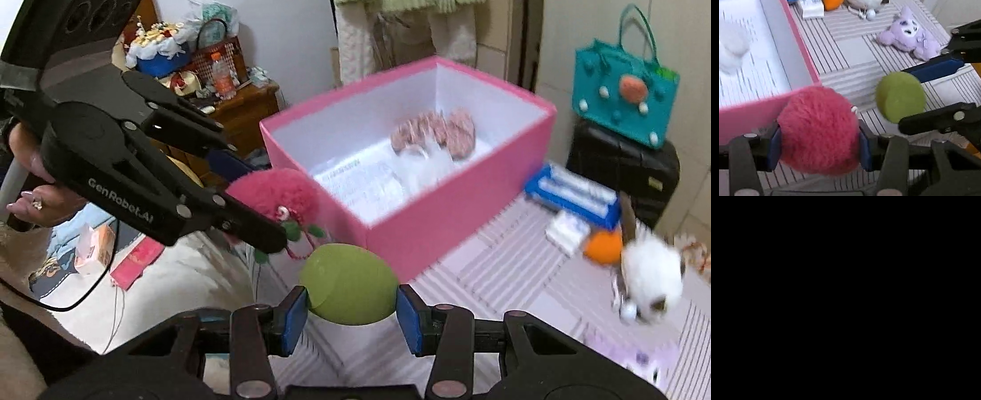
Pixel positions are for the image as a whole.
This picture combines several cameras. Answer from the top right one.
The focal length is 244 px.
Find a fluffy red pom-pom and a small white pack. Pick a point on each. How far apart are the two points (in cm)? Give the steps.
Fluffy red pom-pom: at (819, 129), depth ≈ 13.2 cm
Small white pack: at (812, 9), depth ≈ 40.8 cm
Gap in the image plane ≈ 13.5 cm
Depth gap = 40.8 - 13.2 = 27.6 cm
Distance = √(gap in the image plane² + depth gap²) = √(13.5² + 27.6²) = 30.7 cm
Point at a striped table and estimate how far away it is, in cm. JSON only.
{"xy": [856, 50], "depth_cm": 39.0}
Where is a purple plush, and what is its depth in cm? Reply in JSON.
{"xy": [910, 35], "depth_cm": 38.9}
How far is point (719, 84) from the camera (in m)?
0.31
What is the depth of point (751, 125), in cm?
22.4
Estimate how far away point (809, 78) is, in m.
0.23
